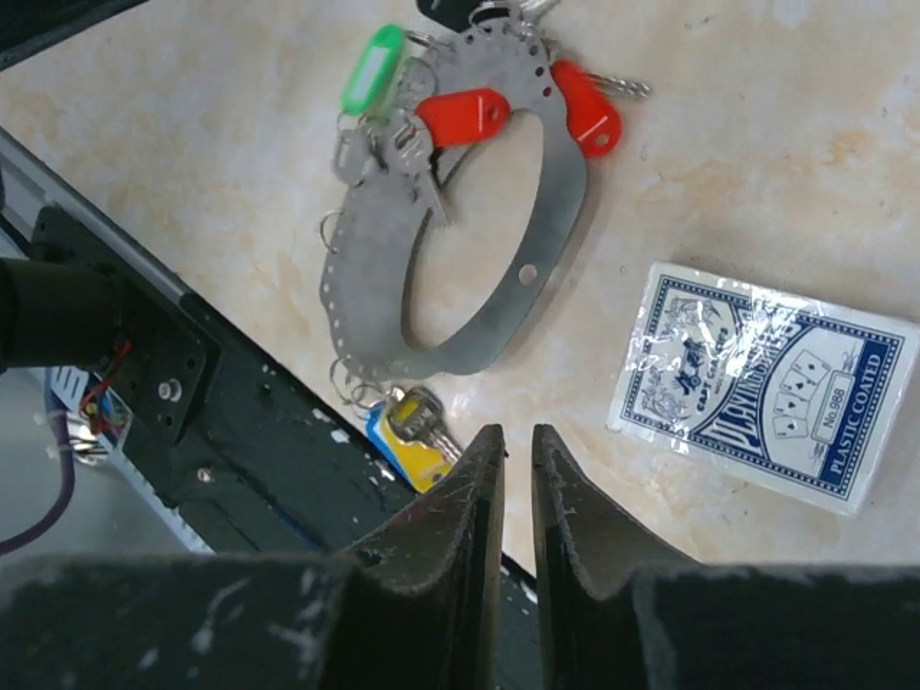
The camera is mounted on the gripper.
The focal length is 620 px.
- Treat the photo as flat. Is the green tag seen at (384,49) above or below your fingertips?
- above
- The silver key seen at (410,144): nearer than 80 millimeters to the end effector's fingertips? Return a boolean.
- false
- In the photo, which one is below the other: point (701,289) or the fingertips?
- the fingertips
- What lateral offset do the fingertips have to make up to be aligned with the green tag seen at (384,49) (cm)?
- left: 6.5 centimeters
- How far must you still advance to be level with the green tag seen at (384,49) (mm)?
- 211 millimeters
